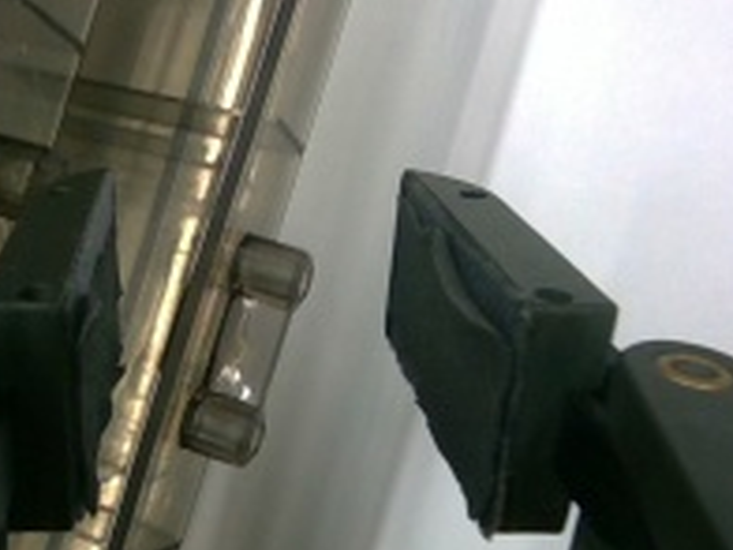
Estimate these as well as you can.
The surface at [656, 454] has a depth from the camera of 2.9 in.
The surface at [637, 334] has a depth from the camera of 6.8 in.
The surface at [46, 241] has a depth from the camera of 3.3 in.
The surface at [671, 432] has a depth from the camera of 2.9 in.
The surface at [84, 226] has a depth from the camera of 3.4 in.
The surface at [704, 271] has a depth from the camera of 6.8 in.
